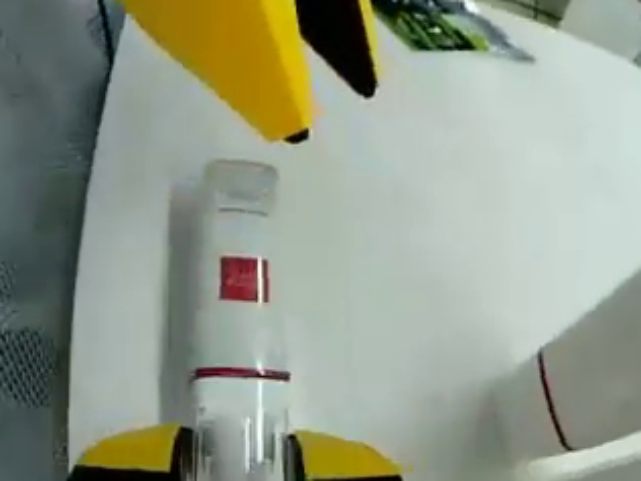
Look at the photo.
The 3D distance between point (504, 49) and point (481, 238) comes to twenty-six centimetres.
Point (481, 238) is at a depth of twenty centimetres.
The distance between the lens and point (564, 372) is twelve centimetres.
